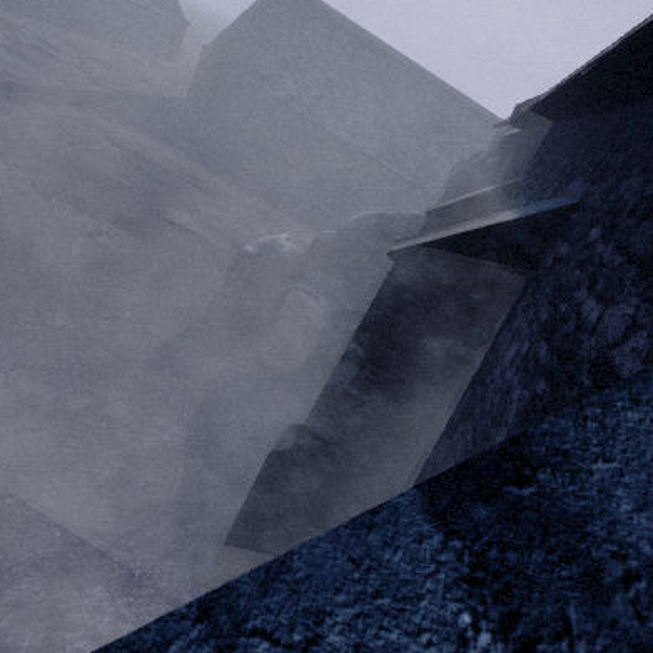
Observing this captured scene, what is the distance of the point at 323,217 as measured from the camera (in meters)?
27.4

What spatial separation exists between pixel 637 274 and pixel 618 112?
291cm

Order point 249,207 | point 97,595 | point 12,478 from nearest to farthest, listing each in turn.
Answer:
1. point 97,595
2. point 12,478
3. point 249,207

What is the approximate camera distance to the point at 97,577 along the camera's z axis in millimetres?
6245

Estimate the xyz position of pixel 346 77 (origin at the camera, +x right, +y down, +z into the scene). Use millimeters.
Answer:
(1651, -15910, 37003)

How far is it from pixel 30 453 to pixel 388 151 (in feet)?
104

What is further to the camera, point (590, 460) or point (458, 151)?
point (458, 151)

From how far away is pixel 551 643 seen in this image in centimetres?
48

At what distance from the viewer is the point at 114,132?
22.4 metres

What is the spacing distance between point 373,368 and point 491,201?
4.63 meters

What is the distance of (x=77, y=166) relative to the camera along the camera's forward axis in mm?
17482

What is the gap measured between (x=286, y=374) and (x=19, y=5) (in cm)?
3149

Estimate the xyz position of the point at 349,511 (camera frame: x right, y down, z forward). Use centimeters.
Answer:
(28, 209, 583)

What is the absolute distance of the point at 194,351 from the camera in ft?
37.4

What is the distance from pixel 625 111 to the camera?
4.50 m

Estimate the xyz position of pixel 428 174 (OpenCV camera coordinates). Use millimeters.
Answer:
(6795, -9636, 35191)

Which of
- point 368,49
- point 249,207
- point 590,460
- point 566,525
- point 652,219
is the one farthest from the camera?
point 368,49

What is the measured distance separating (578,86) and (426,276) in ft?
7.77

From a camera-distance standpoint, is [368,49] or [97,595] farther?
[368,49]

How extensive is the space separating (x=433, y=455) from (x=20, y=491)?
528cm

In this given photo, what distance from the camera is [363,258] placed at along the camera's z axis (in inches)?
506

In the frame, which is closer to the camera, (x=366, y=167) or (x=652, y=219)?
(x=652, y=219)

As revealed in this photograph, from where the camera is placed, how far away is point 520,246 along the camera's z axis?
452 centimetres
